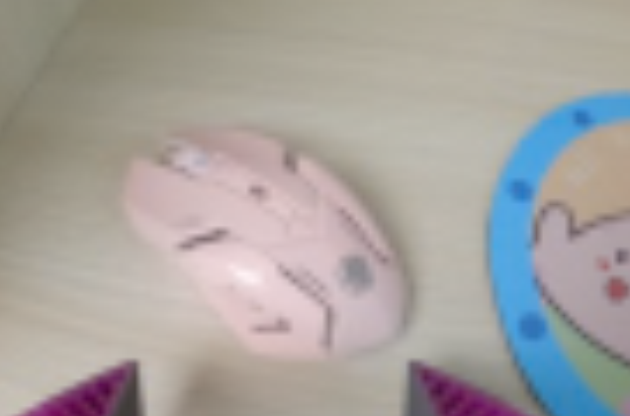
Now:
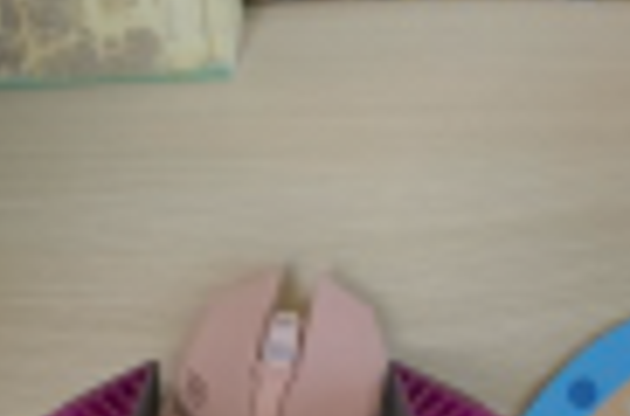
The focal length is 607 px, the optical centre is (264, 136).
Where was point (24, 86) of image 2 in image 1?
out of view
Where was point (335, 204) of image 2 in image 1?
out of view
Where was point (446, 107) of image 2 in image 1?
out of view
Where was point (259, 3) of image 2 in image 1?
out of view
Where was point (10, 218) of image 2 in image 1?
out of view
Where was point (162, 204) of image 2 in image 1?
out of view
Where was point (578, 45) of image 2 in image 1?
out of view
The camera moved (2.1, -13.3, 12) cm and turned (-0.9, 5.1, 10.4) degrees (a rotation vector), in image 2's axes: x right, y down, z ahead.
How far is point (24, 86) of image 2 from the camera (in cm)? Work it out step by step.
In image 1: out of view, so can't triangulate
Depth ≈ 30.9 cm
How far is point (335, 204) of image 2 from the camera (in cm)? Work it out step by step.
In image 1: out of view, so can't triangulate
Depth ≈ 24.6 cm
